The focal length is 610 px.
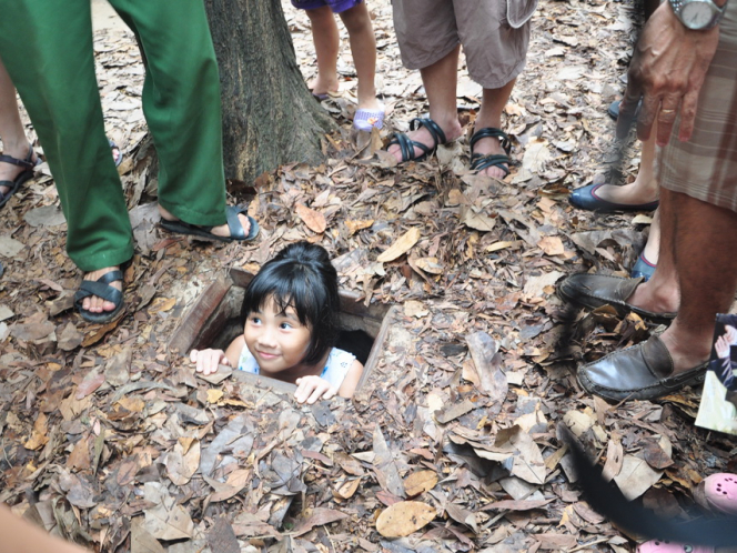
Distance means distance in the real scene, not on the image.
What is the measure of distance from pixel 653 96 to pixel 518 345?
3.97ft

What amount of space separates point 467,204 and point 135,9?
181 centimetres

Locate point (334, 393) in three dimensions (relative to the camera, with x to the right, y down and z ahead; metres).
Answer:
(-0.15, 0.51, 2.63)

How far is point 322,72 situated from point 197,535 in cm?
322

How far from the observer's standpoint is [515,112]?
13.4 feet

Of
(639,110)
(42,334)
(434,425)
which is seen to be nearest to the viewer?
(639,110)

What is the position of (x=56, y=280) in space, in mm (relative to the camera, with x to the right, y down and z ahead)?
(-1580, 20, 3086)

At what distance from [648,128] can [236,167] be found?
2278 mm

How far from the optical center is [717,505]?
204 cm

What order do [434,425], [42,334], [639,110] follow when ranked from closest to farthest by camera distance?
[639,110], [434,425], [42,334]

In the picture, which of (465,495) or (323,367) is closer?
(465,495)

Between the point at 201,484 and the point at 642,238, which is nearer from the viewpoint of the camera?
the point at 201,484

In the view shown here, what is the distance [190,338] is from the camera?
9.75 ft

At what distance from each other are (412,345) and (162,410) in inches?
43.1

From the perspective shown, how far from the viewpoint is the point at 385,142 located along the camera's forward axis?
3790 millimetres

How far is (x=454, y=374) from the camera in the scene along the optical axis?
2.58m

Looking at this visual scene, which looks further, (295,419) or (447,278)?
(447,278)

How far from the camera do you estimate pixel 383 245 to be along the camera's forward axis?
3189 millimetres

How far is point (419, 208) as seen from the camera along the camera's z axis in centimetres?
333

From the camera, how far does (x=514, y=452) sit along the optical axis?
2.26 metres

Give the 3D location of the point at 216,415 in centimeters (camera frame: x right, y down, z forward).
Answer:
(-62, 57, 250)

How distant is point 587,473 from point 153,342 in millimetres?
1924

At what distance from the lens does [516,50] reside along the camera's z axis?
3285 millimetres
